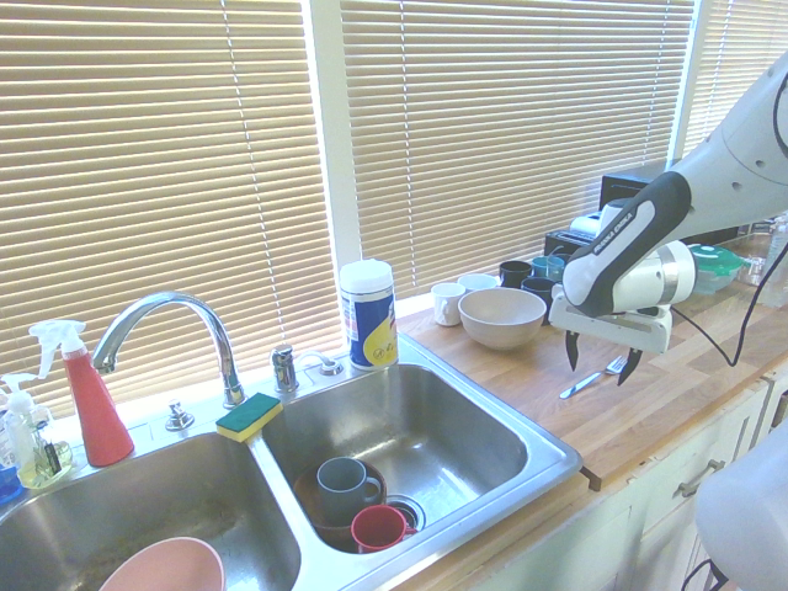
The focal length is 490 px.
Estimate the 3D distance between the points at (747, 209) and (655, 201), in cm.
8.3
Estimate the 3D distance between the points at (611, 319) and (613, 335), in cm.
3.0
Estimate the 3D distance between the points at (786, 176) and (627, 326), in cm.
40.8
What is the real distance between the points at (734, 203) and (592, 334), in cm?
41.0
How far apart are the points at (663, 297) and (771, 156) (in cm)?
26.2
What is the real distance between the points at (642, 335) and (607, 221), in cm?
21.4
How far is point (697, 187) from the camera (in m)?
0.50
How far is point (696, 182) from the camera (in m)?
0.50
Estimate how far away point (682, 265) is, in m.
0.65
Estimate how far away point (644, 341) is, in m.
0.81
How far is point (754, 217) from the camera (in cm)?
49.4
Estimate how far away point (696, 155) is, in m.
0.51
